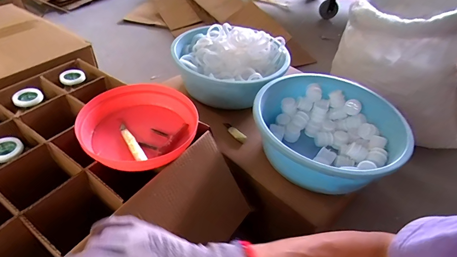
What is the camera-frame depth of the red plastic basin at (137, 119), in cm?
60.4
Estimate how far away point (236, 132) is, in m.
0.826
